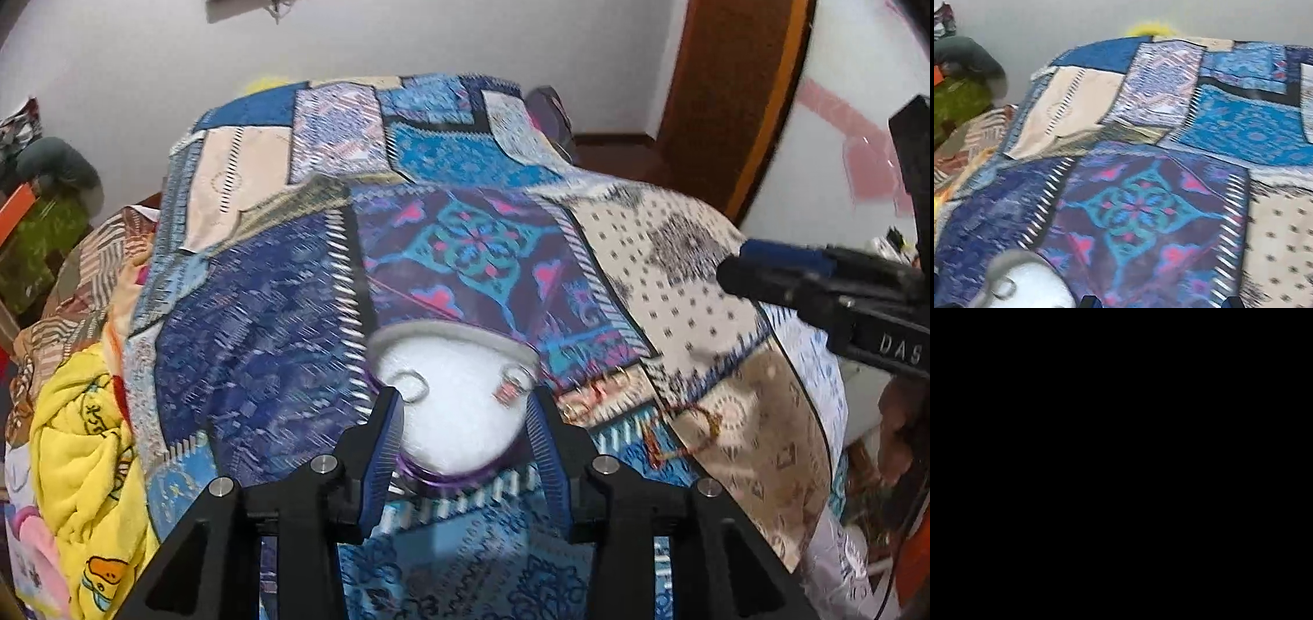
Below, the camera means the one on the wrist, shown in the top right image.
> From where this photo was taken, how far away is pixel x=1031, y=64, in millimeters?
Somewhere near 1726 millimeters.
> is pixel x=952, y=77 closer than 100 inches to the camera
yes
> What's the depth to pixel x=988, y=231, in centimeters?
It's 34.9 centimeters away.
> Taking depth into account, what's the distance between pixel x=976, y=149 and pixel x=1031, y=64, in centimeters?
Roughly 80.8 centimeters.
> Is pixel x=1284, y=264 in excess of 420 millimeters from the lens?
no
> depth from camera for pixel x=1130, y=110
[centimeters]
Looks like 66.4 centimeters.
